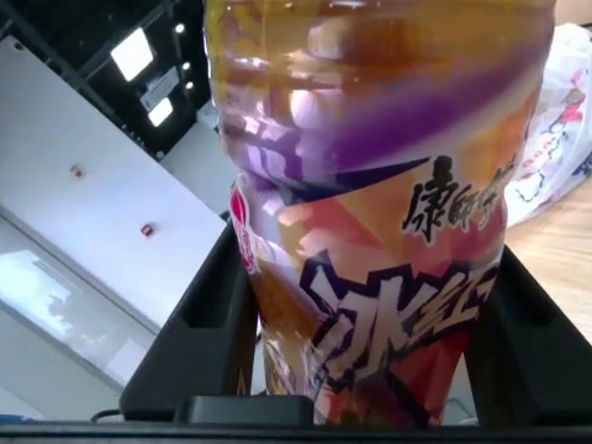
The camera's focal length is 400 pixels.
deeper of point [51, 213] and point [434, 259]	point [51, 213]
Euclidean distance point [75, 248] to point [434, 259]	9.6 ft
camera depth of point [25, 143]	8.4 ft
point [75, 248] distance from viewpoint	8.7 ft
point [12, 206] distance to camera	8.3 ft
front-most of point [119, 363], point [276, 263]	point [276, 263]
d(point [51, 213], point [119, 363])	3.4 ft
point [12, 206]–point [25, 143] distance	1.3 ft
